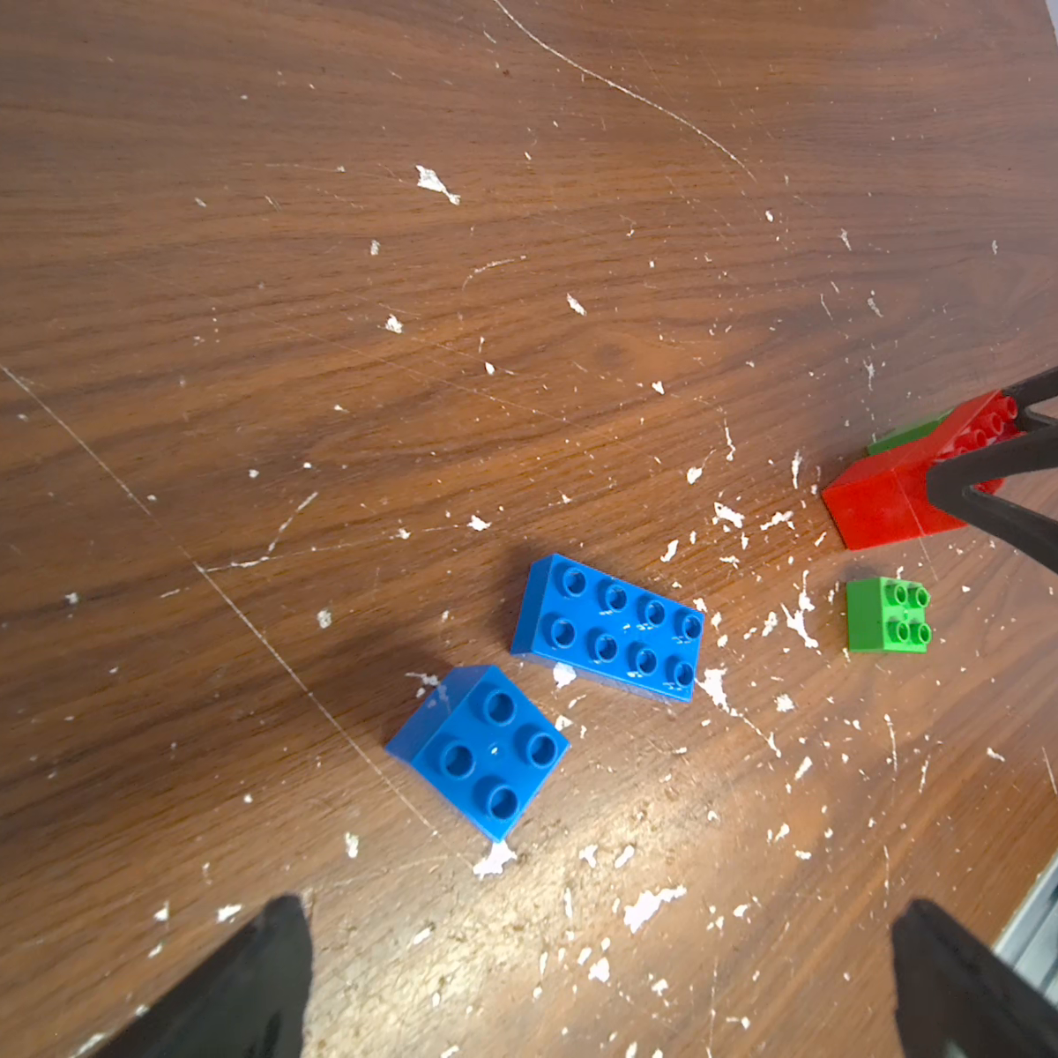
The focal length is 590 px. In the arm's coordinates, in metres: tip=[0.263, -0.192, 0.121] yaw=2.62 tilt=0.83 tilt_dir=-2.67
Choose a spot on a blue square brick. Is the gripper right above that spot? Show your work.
Blue square brick: pixel (480, 740)
Where the gripper would land: (465, 814)
Offset right in the picture ~ 0.003 m
Offset up in the picture ~ 0.017 m
Picture right, in the arm's axes = (cos(yaw), sin(yaw)) = (cos(2.62), sin(2.62)) = (-0.867, 0.498)
Picture up, in the arm's axes = (-sin(yaw), cos(yaw)) = (-0.498, -0.867)
Move = offset right * picture right + offset up * picture up = 0.003 * (-0.867, 0.498) + 0.017 * (-0.498, -0.867) = (-0.011, -0.013) m
Goal = tip + move = (0.263, -0.192) + (-0.011, -0.013) = (0.252, -0.205) m
Distance to move = sqrt((-0.011)**2 + (-0.013)**2) = 0.017 m
Lined up (within 0.02 m)? 0.017 < 0.02, so yes
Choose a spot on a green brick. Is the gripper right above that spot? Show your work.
Green brick: pixel (885, 604)
Where the gripper would land: (465, 814)
Offset right in the picture ~ 0.203 m
Offset up in the picture ~ 0.062 m
Picture right, in the arm's axes = (cos(yaw), sin(yaw)) = (cos(2.62), sin(2.62)) = (-0.867, 0.498)
Picture up, in the arm's axes = (-sin(yaw), cos(yaw)) = (-0.498, -0.867)
Move = offset right * picture right + offset up * picture up = 0.203 * (-0.867, 0.498) + 0.062 * (-0.498, -0.867) = (-0.207, 0.047) m
Goal = tip + move = (0.263, -0.192) + (-0.207, 0.047) = (0.056, -0.145) m
Distance to move = sqrt((-0.207)**2 + 0.047**2) = 0.212 m
Lined up (within 0.02 m)? 0.212 >= 0.02, so no
